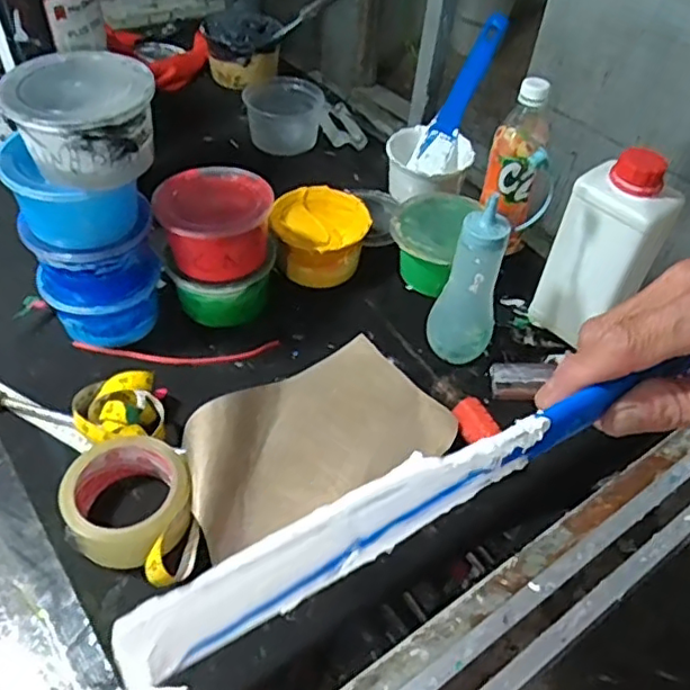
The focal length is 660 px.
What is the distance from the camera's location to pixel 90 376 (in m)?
0.663

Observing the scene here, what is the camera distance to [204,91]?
1.056 meters

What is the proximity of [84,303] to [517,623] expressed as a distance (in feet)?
1.595

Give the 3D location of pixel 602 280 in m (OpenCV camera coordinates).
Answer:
(0.263, -0.065, 0.672)

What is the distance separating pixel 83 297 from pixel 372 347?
0.959 feet

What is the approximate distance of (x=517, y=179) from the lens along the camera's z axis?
76.1 cm

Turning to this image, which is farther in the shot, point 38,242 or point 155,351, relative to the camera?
point 155,351

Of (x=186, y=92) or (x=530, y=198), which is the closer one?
(x=530, y=198)

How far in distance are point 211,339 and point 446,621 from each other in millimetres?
367

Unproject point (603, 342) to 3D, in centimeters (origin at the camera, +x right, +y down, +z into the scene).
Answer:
(11.1, -0.1, 28.3)

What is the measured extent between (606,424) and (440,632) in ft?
0.988

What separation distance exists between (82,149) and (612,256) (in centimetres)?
48.8

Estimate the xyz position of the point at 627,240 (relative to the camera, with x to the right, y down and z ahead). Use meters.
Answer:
(0.269, -0.100, 0.625)

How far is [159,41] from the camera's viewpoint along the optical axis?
3.775ft

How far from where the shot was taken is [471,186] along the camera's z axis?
85.8 cm

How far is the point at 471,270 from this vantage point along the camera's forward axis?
2.053 ft

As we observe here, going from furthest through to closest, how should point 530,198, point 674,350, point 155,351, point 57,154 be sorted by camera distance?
point 530,198 → point 155,351 → point 57,154 → point 674,350

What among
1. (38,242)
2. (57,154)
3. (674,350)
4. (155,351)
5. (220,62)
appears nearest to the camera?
(674,350)

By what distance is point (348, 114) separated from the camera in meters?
1.019

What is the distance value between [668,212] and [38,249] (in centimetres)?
58.2

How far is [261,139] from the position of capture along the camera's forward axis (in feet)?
3.163

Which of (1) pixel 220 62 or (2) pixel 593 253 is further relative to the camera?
(1) pixel 220 62

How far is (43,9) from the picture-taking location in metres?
0.620
